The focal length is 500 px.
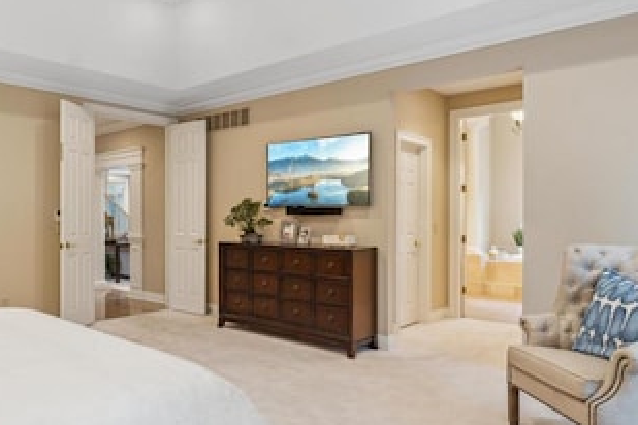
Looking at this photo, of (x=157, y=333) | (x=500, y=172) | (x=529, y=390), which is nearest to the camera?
(x=529, y=390)

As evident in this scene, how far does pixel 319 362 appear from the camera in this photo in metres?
4.31

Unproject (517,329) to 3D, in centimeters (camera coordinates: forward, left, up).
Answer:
(602, -197, -125)

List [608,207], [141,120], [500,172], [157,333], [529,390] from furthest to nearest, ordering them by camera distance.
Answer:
[500,172], [141,120], [157,333], [608,207], [529,390]

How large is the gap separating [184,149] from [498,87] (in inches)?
141

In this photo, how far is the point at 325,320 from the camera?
15.4 feet

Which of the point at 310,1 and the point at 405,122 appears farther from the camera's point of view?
the point at 405,122

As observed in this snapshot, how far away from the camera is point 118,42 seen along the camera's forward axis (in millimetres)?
4796

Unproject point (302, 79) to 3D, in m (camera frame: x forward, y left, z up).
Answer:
(5.46, 0.25, 1.39)

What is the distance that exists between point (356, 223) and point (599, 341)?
2.52m

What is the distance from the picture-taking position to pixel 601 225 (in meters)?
4.16

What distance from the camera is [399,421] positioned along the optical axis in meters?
3.16

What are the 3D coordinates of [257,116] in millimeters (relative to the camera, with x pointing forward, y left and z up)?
(5838, 772, 1099)

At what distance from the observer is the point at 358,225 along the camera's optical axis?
206 inches

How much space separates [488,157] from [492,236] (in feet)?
4.06

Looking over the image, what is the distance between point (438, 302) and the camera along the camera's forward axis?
6.44 meters

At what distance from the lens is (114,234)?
30.4ft

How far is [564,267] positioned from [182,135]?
14.3ft

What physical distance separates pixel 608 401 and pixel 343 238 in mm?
2869

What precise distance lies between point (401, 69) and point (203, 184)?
254 centimetres

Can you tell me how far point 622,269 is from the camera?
10.9ft

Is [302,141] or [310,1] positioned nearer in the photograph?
[310,1]

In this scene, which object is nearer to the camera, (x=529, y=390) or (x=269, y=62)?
(x=529, y=390)
